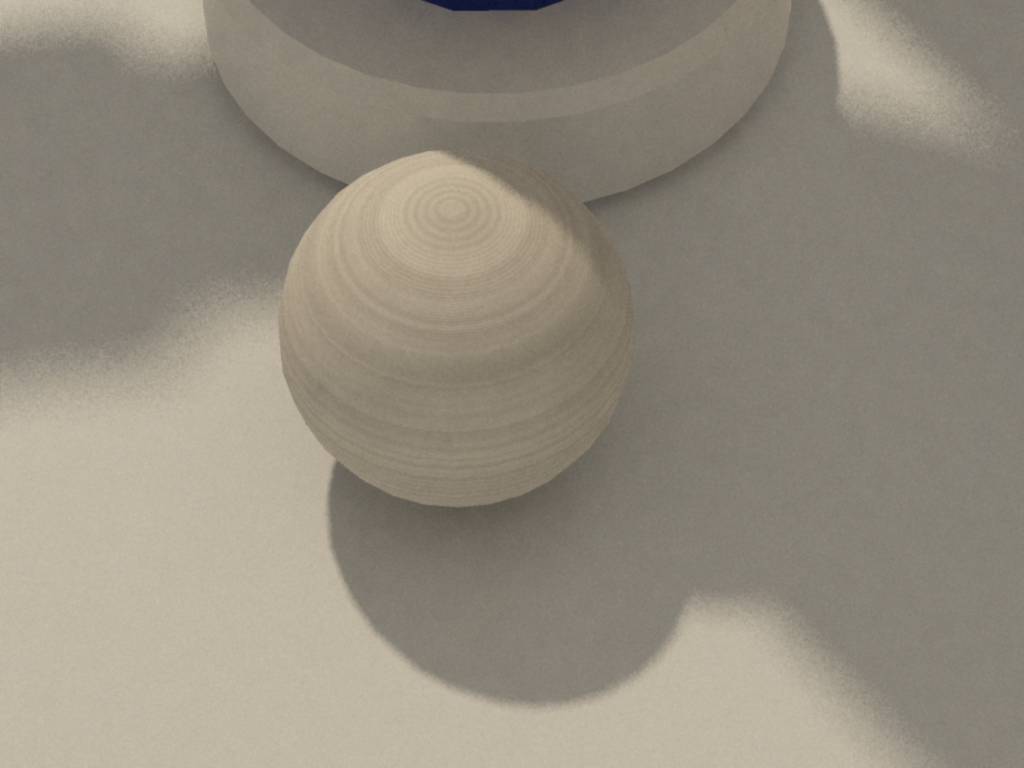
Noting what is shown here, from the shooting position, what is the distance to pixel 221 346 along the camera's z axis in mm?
589

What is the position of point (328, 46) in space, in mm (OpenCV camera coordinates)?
(-37, -68, 592)

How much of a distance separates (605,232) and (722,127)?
0.082 metres

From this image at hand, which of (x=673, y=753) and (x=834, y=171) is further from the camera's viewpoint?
(x=834, y=171)

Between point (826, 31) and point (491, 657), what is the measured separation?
178 mm

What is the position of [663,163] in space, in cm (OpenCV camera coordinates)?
(3.2, -4.6, 60.9)

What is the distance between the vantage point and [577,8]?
0.598 m

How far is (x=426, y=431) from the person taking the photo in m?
0.521

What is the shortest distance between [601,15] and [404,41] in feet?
0.133

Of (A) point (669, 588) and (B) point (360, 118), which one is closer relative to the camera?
(A) point (669, 588)

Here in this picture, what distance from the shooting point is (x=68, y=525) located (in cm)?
56.2

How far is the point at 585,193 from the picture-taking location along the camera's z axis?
605 millimetres

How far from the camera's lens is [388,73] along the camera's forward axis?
1.927 feet

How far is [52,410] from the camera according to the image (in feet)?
1.902

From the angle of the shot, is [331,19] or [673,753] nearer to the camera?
[673,753]

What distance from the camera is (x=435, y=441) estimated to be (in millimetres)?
523

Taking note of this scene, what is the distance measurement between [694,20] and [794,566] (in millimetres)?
117

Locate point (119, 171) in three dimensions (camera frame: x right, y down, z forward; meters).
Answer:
(-0.083, -0.045, 0.619)

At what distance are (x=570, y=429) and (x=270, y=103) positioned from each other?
120mm

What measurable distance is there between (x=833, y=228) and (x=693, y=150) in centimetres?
3.4

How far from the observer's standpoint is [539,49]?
23.28 inches
